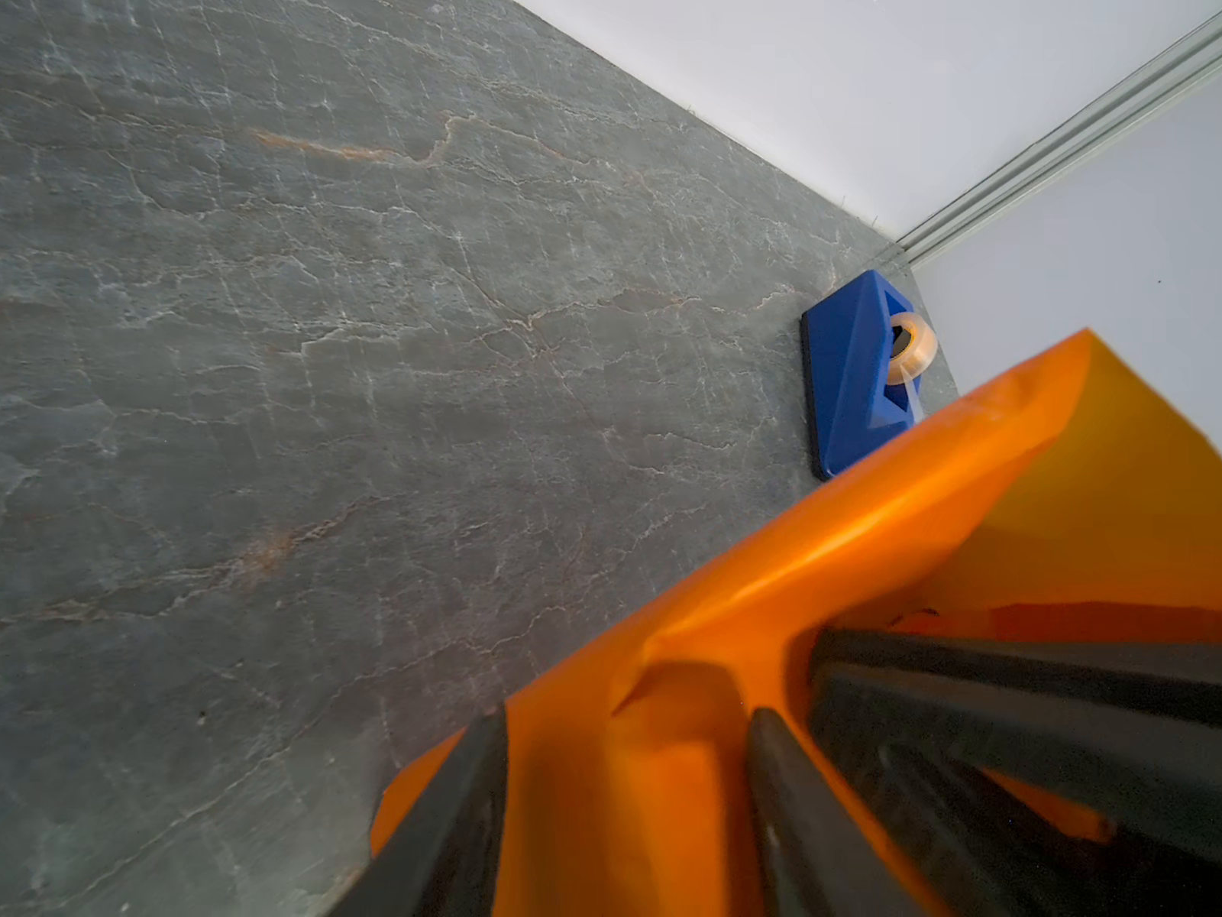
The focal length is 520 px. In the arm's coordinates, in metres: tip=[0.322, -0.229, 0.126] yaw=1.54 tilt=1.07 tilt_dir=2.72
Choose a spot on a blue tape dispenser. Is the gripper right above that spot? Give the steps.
Blue tape dispenser: at (855, 381)
Where the gripper would land: (608, 750)
Error right in the picture ≈ 0.260 m
Error up in the picture ≈ 0.215 m
Picture right, in the arm's axes = (cos(yaw), sin(yaw)) = (cos(1.54), sin(1.54)) = (0.031, 1.000)
Picture up, in the arm's axes = (-sin(yaw), cos(yaw)) = (-1.000, 0.031)
Move = error right × picture right + error up × picture up = 0.260 × (0.031, 1.000) + 0.215 × (-1.000, 0.031) = (-0.207, 0.267) m
Goal = tip + move = (0.322, -0.229) + (-0.207, 0.267) = (0.115, 0.038) m
Length of the move = √((-0.207)² + 0.267²) = 0.338 m
Lined up (within 0.02 m)? 0.338 ≥ 0.02, so no
